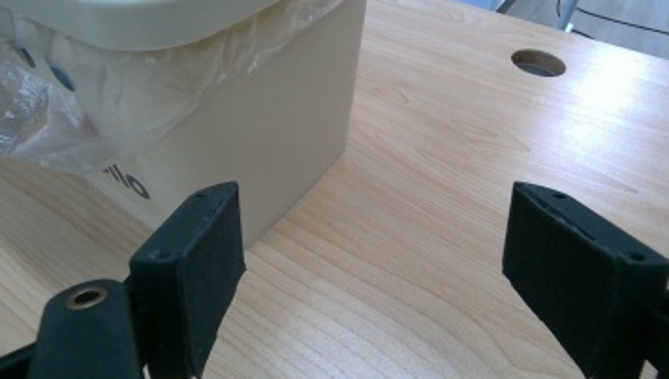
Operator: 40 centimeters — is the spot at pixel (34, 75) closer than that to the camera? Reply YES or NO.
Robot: YES
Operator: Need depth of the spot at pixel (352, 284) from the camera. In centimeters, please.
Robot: Estimated at 22 centimeters.
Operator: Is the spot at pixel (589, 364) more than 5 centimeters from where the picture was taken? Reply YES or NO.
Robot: YES
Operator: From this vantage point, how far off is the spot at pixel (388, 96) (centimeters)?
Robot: Depth: 34 centimeters.
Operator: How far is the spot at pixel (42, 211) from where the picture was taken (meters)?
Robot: About 0.25 meters.
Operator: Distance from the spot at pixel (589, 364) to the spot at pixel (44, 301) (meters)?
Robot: It's about 0.24 meters.
